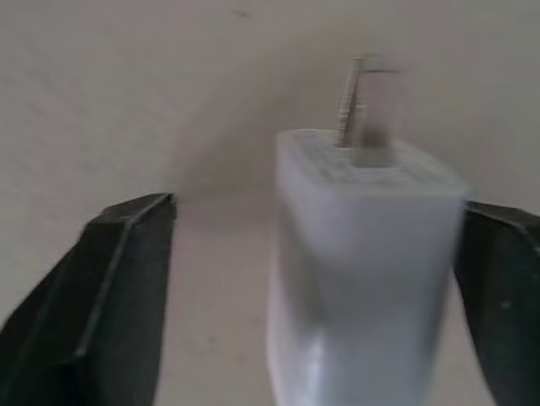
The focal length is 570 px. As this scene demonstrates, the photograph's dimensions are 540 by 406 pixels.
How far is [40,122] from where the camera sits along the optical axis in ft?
0.339

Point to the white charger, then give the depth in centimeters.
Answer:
(363, 283), 8.1 centimeters

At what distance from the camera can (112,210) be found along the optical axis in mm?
97

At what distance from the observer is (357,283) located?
0.265ft

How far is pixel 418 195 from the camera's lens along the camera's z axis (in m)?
0.078

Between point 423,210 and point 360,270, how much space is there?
0.040 ft

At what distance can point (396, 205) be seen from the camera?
0.078 m

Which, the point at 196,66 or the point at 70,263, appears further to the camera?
the point at 196,66

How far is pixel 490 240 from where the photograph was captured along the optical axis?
0.289 feet

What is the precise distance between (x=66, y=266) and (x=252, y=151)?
0.155 ft

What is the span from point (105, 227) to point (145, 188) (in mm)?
30

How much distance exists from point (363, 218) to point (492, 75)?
53mm

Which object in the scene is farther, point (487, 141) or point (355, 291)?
point (487, 141)

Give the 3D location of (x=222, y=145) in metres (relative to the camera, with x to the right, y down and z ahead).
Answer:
(-0.009, -0.011, 0.108)

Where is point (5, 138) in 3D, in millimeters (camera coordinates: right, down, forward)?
(-50, -12, 104)

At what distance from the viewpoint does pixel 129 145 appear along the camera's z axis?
4.19 inches

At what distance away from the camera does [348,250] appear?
79mm
